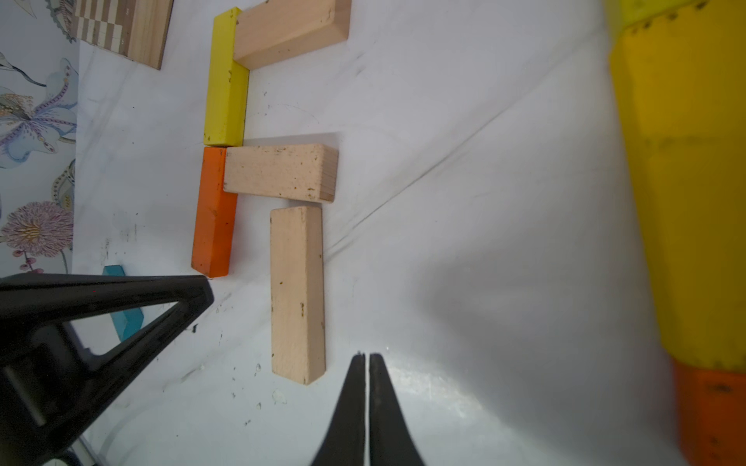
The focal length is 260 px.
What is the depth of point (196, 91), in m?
0.23
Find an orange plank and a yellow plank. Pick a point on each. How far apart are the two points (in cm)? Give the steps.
Orange plank: at (216, 204), depth ≈ 18.6 cm
Yellow plank: at (229, 75), depth ≈ 18.1 cm
Difference in the image plane ≈ 8.5 cm
Depth difference = 18.6 − 18.1 = 0.5 cm
Distance = √(difference in the image plane² + depth difference²) = √(8.5² + 0.5²) = 8.5 cm
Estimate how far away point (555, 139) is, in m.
0.10
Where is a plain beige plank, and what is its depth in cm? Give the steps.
Location: (296, 245)
Edges: (271, 295), (323, 295)
Size in the image = 323 − 271 = 52 px
Real size ≈ 3.0 cm
Depth = focal length × real size / size in the image = 260 × 3.0 / 52 = 15.0 cm
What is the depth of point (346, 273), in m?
0.14
